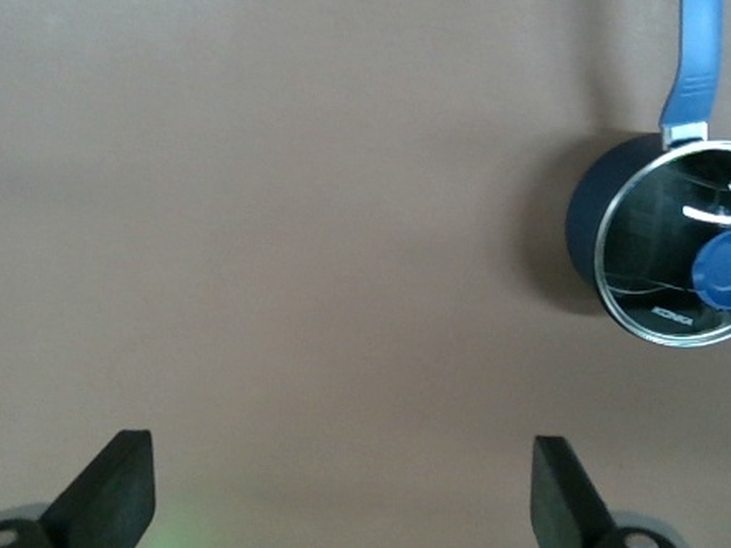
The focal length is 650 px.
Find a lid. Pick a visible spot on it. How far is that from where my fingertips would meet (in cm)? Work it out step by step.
Where the fingertips would meet: pixel (343, 471), depth ≈ 16.4 cm
Lid: pixel (701, 221), depth ≈ 52.4 cm
Forward = object depth − fingertip depth = 52.4 − 16.4 = 36.0 cm
Right of the fingertips ≈ 27.0 cm
Down from the fingertips ≈ -6.7 cm
Straight-line distance = √(forward² + right² + down²) = √(36.0² + 27.0² + (-6.7)²) = 45.5 cm
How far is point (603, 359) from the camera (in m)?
0.627
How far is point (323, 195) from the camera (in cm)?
56.1
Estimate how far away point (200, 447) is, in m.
0.625
